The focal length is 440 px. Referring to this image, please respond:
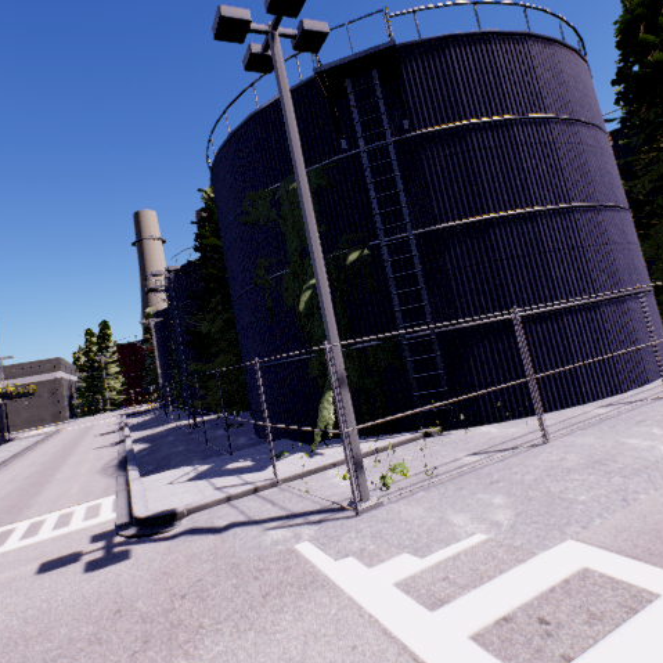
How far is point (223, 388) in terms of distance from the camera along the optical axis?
2642 centimetres

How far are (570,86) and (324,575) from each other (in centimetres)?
1714

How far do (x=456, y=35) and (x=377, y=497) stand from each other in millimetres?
14055

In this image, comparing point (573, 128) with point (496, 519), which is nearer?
point (496, 519)

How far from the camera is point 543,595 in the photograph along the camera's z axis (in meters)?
5.16

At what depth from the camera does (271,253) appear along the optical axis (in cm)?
1606

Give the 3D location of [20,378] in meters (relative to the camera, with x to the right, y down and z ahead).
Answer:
(-51.77, 7.48, 73.71)

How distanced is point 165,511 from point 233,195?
39.8 ft

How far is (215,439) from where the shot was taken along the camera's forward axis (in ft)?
69.4

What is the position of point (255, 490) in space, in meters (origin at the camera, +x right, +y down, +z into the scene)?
(-1.83, 3.75, 10.92)

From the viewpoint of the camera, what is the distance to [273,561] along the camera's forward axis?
24.1 feet

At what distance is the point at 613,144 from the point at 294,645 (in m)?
29.5

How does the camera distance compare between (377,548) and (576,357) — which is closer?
(377,548)

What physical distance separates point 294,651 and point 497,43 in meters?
16.8

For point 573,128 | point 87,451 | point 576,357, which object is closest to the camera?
point 576,357

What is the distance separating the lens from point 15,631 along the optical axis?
6707mm

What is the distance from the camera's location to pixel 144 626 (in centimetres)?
617

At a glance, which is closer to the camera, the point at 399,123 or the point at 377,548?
the point at 377,548

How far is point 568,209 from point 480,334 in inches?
202

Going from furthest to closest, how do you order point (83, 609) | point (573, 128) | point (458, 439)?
point (573, 128) → point (458, 439) → point (83, 609)

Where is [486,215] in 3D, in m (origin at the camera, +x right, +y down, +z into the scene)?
(4.77, -3.64, 13.46)

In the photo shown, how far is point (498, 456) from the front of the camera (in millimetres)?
9705

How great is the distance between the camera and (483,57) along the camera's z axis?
45.4ft
